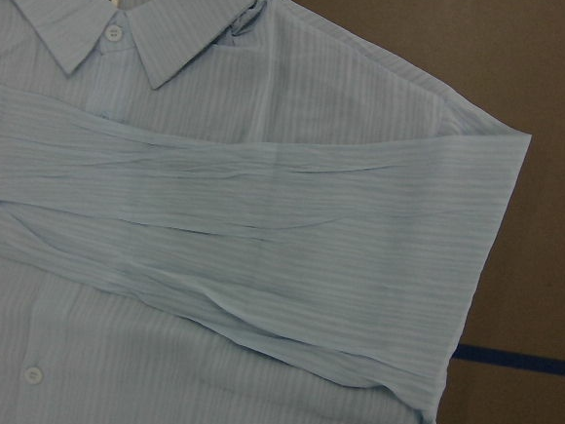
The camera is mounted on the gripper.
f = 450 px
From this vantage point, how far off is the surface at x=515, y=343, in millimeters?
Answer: roughly 297 millimeters
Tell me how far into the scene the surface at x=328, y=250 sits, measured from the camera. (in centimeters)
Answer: roughly 30.8 centimeters
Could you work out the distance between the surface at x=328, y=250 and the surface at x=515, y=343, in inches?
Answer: roughly 5.3 inches
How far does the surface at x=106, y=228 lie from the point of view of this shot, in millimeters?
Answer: roughly 319 millimeters
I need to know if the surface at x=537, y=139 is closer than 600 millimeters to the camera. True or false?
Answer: true
